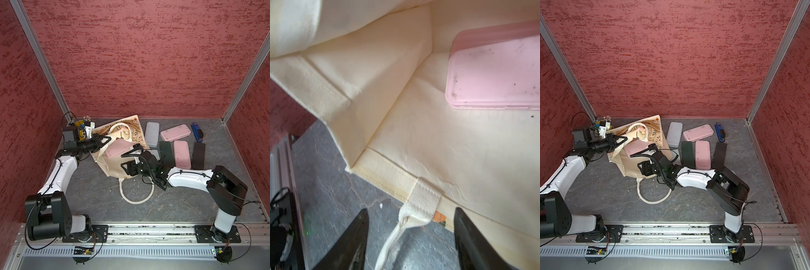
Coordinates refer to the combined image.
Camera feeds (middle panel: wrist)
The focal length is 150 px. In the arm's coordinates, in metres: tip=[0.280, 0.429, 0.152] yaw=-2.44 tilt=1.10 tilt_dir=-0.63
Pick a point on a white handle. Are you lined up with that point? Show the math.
White handle: at (424, 199)
Spot straight below the gripper: (453, 229)
Offset right in the image ≈ -0.022 m
Offset up in the image ≈ 0.029 m
Image right, in the arm's axes = (cos(yaw), sin(yaw)) = (cos(-2.44), sin(-2.44)) = (-0.764, -0.645)
Image up, in the arm's axes = (-sin(yaw), cos(yaw)) = (0.645, -0.764)
Move = offset right × image right + offset up × image up = -0.022 × (-0.764, -0.645) + 0.029 × (0.645, -0.764) = (0.036, -0.008) m
New position = tip + move = (0.280, 0.429) + (0.036, -0.008) = (0.316, 0.421) m
Distance to move = √(0.036² + (-0.008)²) = 0.037 m
Lined up (within 0.02 m)? 0.037 ≥ 0.02, so no
